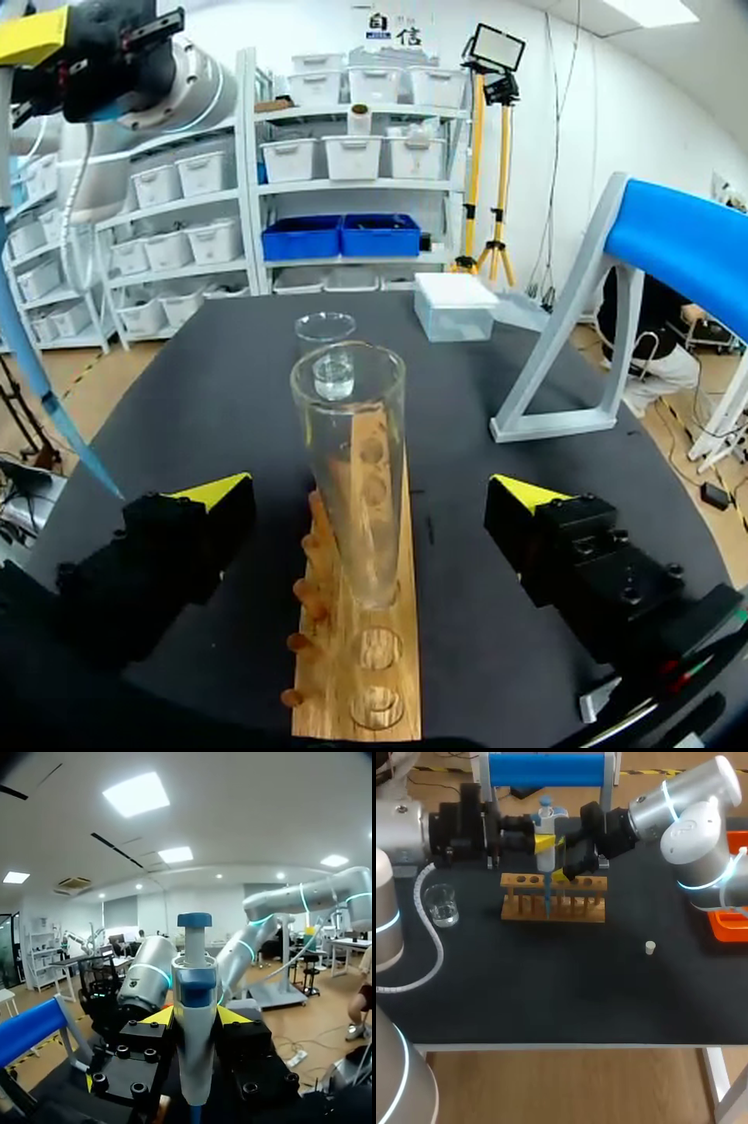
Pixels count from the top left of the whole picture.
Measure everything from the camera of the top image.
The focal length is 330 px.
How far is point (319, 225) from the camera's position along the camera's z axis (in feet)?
6.529

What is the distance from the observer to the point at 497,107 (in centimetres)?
155.3

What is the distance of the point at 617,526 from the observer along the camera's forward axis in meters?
0.214

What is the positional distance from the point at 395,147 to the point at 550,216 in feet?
4.483

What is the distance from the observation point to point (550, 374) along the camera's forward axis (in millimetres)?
410

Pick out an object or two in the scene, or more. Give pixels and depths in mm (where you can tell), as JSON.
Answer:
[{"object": "clear test tube", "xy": [352, 453]}, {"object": "beaker", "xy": [323, 331]}, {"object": "rack", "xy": [354, 656]}, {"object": "white tip box", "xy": [458, 304], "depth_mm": 448}]

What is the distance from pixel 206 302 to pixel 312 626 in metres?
0.645

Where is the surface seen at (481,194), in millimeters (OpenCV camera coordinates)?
(749, -1232, 1934)

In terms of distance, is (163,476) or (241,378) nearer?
(163,476)

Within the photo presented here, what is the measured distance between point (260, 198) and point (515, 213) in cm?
173.7

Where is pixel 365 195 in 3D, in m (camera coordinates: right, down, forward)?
(-0.057, -1.201, 1.990)

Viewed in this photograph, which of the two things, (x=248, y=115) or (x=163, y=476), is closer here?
(x=163, y=476)

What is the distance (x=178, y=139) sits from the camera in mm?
1280

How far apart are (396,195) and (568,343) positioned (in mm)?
1912

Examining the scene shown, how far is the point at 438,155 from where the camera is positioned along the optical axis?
1.386m

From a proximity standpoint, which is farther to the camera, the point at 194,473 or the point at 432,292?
the point at 432,292

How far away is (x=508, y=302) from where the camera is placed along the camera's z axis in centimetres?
56.9

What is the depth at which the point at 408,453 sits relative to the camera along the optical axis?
0.307m
